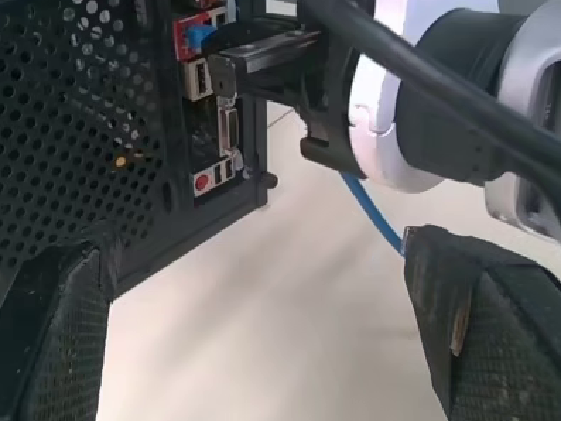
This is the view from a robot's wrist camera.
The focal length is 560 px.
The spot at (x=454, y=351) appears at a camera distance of 9 centimeters.
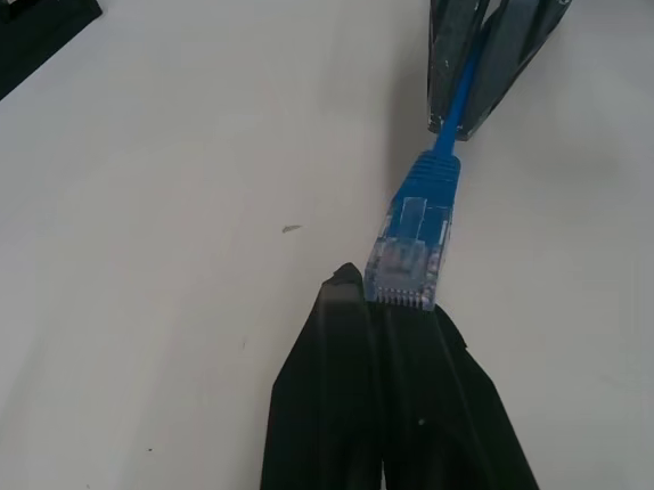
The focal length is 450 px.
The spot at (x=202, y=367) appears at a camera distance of 13 centimeters.
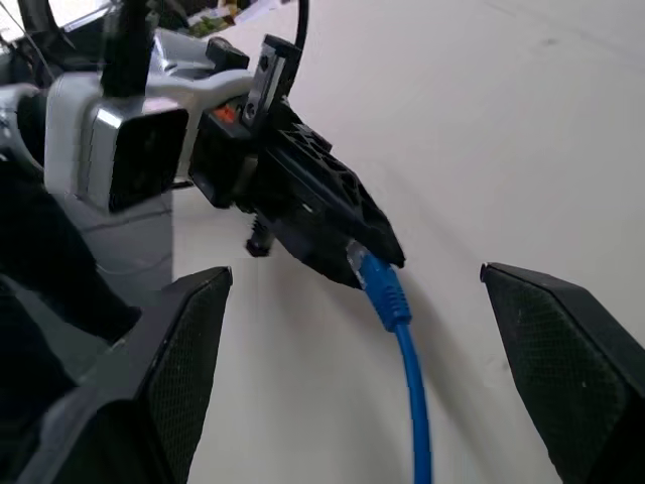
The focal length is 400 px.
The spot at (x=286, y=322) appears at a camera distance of 23 centimeters.
